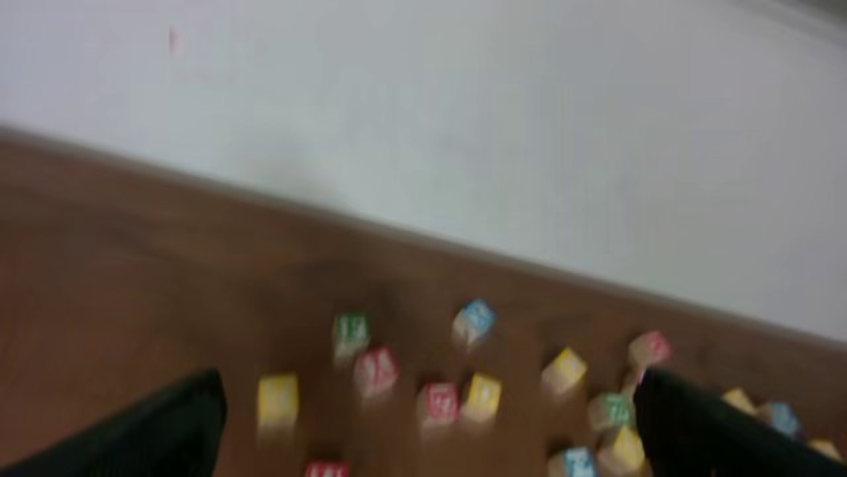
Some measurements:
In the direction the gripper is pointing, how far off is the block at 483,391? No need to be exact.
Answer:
It's 24 cm.
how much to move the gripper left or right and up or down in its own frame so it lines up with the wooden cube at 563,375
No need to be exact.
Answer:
Move 14 cm to the right and 26 cm down.
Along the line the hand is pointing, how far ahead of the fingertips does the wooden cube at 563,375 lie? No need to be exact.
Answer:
Something like 27 cm.
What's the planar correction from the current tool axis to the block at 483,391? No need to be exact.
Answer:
The alignment correction needed for the block at 483,391 in the gripper's frame is 5 cm to the right and 24 cm down.
